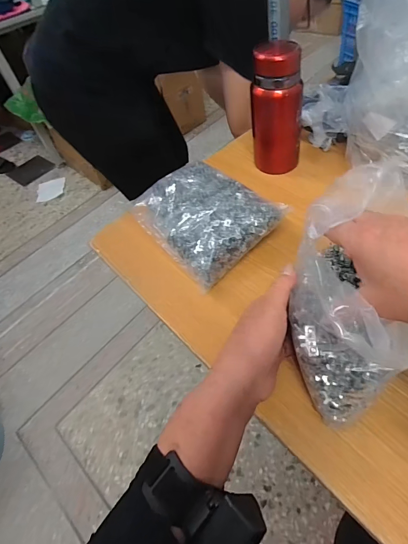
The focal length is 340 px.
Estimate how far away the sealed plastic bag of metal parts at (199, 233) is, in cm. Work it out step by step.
Opposite edges: (164, 177), (242, 258)
True span ≈ 17.1 cm
Span in pixels = √((242 − 164)² + (258 − 177)²) = 112 px
Depth = focal length × true span ÷ span in pixels = 340 × 17.1 ÷ 112 = 51.9 cm
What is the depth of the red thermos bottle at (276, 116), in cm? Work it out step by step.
Opposite edges: (276, 41), (276, 175)
True span ≈ 22.4 cm
Span in pixels = 175 − 41 = 134 px
Depth = focal length × true span ÷ span in pixels = 340 × 22.4 ÷ 134 = 56.8 cm
